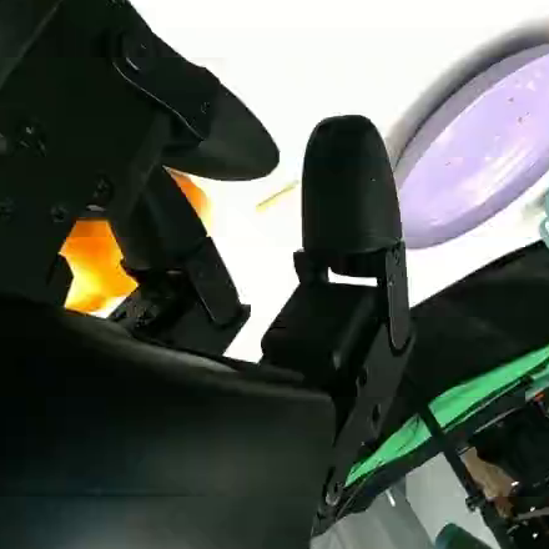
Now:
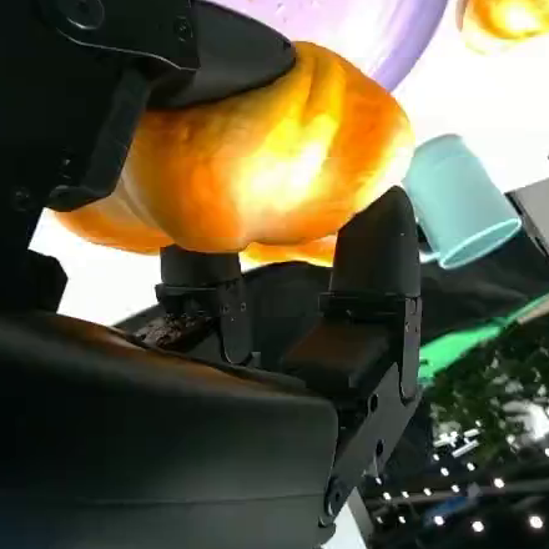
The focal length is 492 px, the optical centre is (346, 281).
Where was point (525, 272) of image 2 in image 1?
out of view
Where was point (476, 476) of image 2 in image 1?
out of view
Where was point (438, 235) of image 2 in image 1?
out of view
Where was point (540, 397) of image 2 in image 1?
out of view
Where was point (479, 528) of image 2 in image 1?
out of view
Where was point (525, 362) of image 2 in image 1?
out of view
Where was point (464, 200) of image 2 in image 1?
out of view
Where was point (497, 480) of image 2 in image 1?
out of view
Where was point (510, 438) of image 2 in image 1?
out of view
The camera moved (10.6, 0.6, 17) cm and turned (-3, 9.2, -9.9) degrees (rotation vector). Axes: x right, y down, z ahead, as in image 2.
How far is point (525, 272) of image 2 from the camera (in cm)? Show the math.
In image 1: out of view, so can't triangulate
Depth by eye ≈ 103.9 cm
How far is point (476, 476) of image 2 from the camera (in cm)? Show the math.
In image 1: out of view, so can't triangulate
Depth by eye ≈ 434.9 cm
